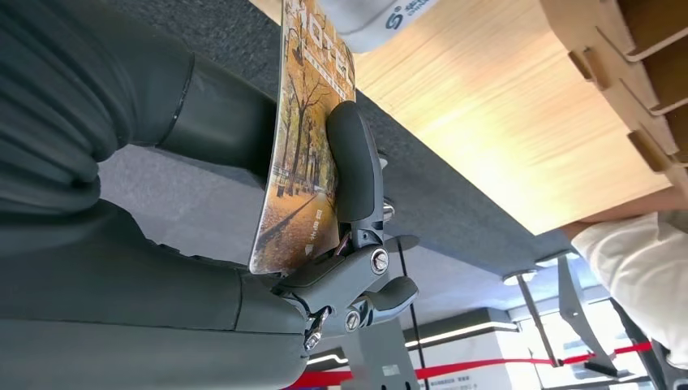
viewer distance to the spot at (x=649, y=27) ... 105 mm
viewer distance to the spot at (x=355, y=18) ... 156 mm
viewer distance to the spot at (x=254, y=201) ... 1659 mm
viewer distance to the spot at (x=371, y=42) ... 168 mm
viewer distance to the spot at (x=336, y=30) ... 157 mm
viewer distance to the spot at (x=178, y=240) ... 1861 mm
